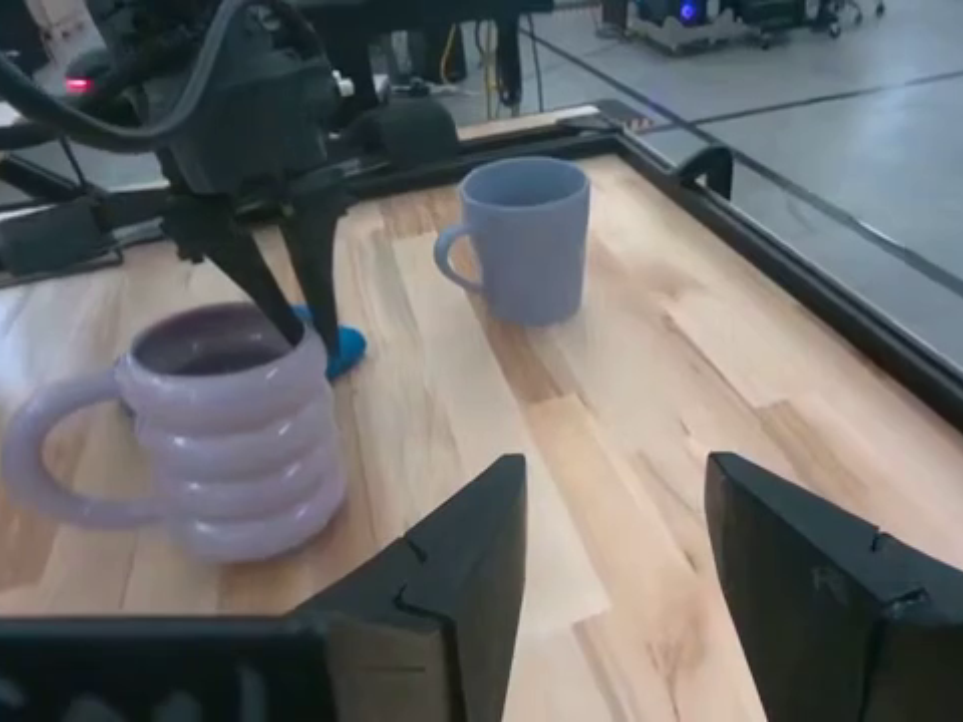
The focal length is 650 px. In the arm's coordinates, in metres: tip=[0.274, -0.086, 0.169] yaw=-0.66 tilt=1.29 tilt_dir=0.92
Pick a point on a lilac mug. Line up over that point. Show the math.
Lilac mug: at (211, 434)
Where the gripper would land: below the picture
Gap right in the picture ~ -0.157 m
Gap up in the picture ~ 0.125 m
Picture right, in the arm's axes = (cos(yaw), sin(yaw)) = (cos(-0.66), sin(-0.66)) = (0.790, -0.613)
Picture up, in the arm's axes = (-sin(yaw), cos(yaw)) = (0.613, 0.790)
Move = gap right * picture right + gap up * picture up = -0.157 * (0.790, -0.613) + 0.125 * (0.613, 0.790) = (-0.047, 0.195) m
Goal = tip + move = (0.274, -0.086) + (-0.047, 0.195) = (0.227, 0.109) m
Length of the move = sqrt((-0.047)**2 + 0.195**2) = 0.201 m
Lined up before moving (within 0.02 m)? 0.201 >= 0.02, so no
